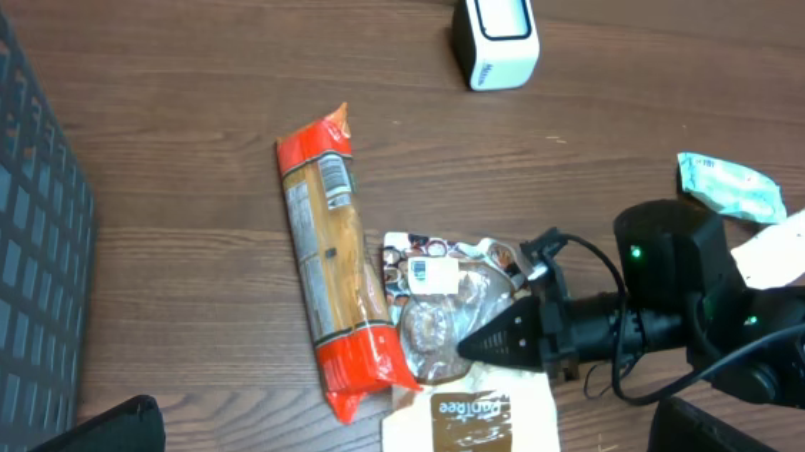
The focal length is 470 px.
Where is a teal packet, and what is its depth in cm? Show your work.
Position in the image: (725, 184)
Edge pixels: (681, 177), (782, 202)
Apparent size = √((782 − 681)² + (202 − 177)²) = 104 px
Physical size ≈ 12.9 cm
Depth = focal length × physical size ÷ apparent size = 470 × 12.9 ÷ 104 = 58.3 cm
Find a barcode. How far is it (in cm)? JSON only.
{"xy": [334, 176], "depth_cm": 45.2}
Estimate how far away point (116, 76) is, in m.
0.518
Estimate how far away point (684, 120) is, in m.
0.663
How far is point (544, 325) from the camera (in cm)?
38.3
